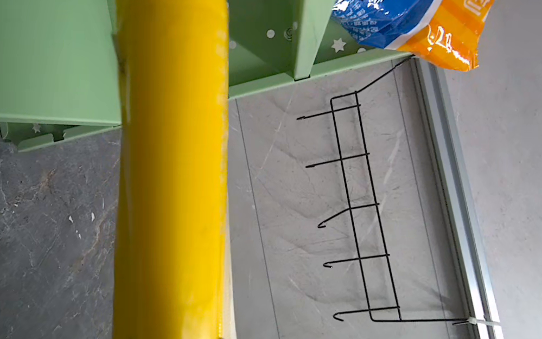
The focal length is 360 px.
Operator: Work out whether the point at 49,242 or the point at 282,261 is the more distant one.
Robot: It would be the point at 282,261.
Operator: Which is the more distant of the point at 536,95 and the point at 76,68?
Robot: That's the point at 536,95.
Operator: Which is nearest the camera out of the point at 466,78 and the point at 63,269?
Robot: It looks like the point at 63,269 is nearer.
